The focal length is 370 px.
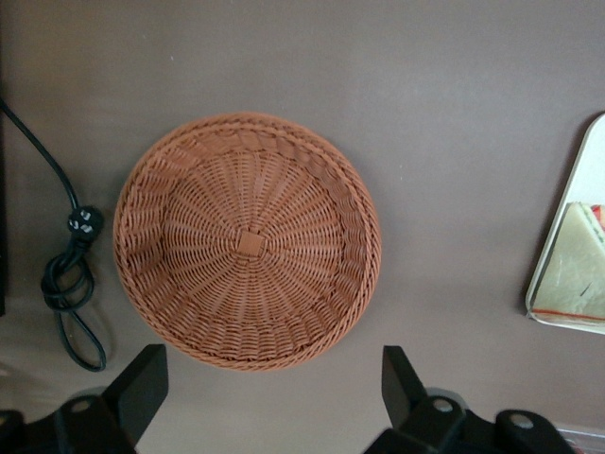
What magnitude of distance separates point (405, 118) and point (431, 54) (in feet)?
0.237

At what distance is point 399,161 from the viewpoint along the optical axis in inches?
16.86

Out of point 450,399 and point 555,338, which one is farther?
point 555,338

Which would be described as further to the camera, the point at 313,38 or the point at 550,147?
the point at 550,147

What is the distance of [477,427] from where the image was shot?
100 millimetres

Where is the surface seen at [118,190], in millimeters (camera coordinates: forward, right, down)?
(440, -225, -50)

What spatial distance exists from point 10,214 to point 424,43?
0.528 m

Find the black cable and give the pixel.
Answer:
[67,283]

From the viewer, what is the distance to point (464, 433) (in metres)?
0.096

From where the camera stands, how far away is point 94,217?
1.403 ft

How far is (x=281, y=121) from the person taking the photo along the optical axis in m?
0.365

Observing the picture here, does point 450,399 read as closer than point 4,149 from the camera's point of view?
Yes

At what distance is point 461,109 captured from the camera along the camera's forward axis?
0.413 meters

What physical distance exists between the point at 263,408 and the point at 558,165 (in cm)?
49.0

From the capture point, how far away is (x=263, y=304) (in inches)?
18.04

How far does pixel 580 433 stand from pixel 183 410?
56.3 cm

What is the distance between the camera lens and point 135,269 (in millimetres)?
416

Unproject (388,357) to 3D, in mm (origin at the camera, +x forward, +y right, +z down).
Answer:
(135, 31, 46)
